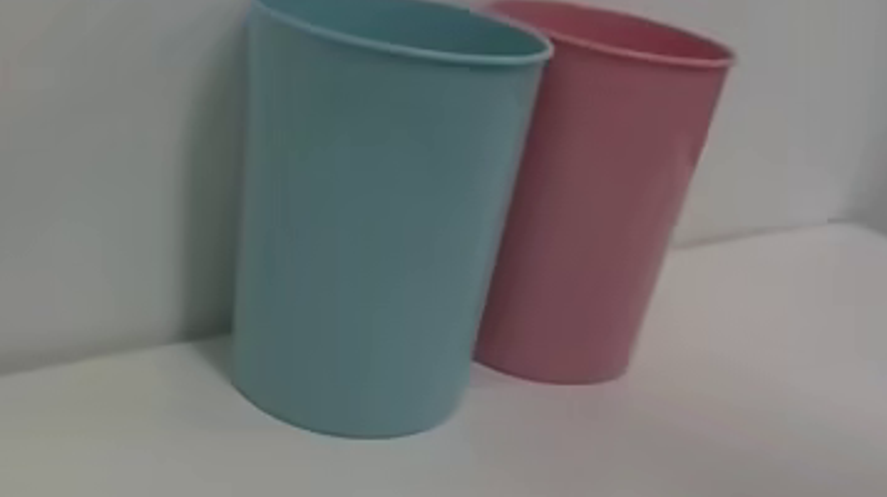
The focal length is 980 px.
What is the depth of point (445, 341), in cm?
57.1
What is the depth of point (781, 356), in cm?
78.1
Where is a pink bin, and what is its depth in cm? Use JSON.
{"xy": [617, 132], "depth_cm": 58.7}
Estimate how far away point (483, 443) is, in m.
0.595
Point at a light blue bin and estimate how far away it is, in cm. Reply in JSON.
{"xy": [378, 182], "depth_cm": 49.9}
